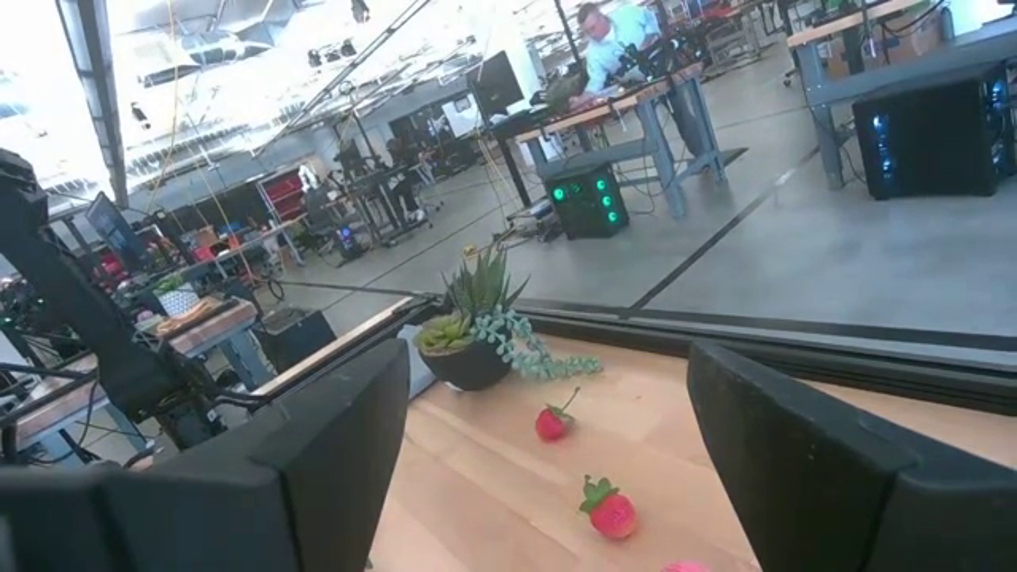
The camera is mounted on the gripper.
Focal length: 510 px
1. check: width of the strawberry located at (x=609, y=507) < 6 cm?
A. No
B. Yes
B
